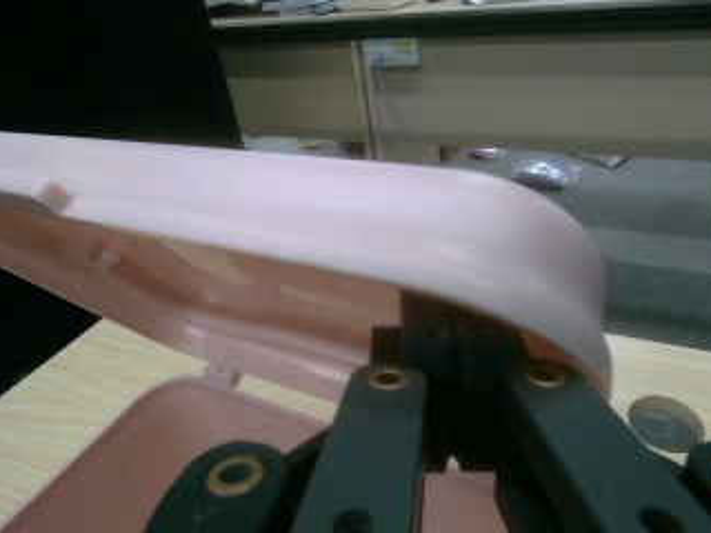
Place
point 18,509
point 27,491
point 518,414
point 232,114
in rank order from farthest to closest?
1. point 232,114
2. point 27,491
3. point 18,509
4. point 518,414

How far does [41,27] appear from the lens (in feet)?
3.211

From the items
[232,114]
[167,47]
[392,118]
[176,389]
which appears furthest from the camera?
[392,118]

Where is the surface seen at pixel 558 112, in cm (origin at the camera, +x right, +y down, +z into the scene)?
(58.8, -44.7, 134.8)

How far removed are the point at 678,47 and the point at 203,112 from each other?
1.225 metres

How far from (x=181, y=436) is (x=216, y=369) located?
0.050 meters

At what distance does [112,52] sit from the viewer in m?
1.102

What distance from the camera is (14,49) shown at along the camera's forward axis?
3.112 feet

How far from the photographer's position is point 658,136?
1.252 meters

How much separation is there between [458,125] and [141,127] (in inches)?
35.93

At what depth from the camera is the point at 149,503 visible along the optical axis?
27.4 centimetres

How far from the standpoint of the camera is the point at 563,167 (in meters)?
1.914

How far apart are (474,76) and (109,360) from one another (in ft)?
4.201

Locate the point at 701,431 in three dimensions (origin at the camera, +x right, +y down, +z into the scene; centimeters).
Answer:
(24.3, 11.7, 31.9)

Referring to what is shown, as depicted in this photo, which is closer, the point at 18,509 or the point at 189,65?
the point at 18,509

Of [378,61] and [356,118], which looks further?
[356,118]

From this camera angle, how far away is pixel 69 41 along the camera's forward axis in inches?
40.40

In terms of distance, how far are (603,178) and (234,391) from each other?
76.20 inches

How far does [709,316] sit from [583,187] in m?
0.760

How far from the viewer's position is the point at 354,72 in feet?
5.120

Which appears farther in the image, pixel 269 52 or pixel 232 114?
pixel 269 52

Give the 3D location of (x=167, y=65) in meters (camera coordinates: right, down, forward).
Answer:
(-0.457, -0.494, 1.219)

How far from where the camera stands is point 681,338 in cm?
114.0
